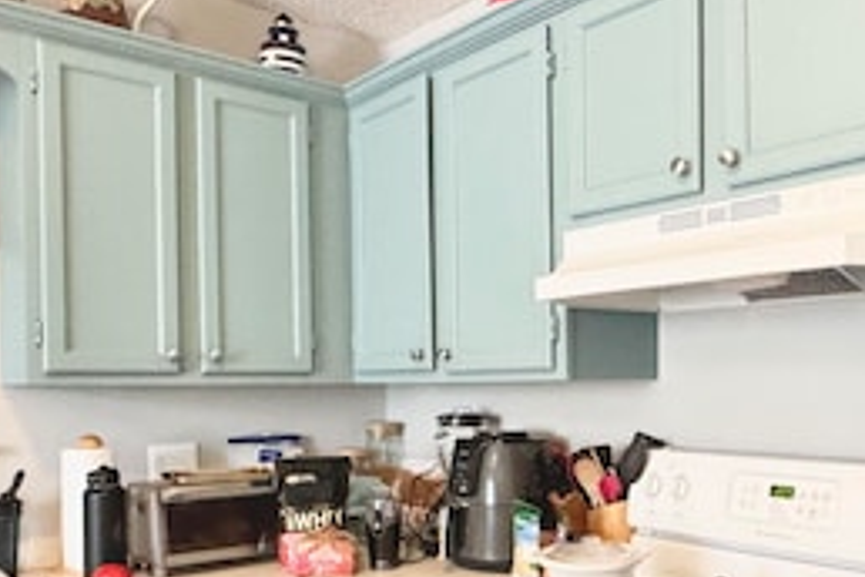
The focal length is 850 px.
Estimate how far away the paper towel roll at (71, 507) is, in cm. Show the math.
Endpoints: (95, 440), (63, 570)
Real span ≈ 33.7 cm
Apparent span = sqrt((95 - 63)^2 + (570 - 440)^2) = 134 px
Distance from the camera = focal length * real span / apparent span = 850 * 33.7 / 134 = 213.8 cm
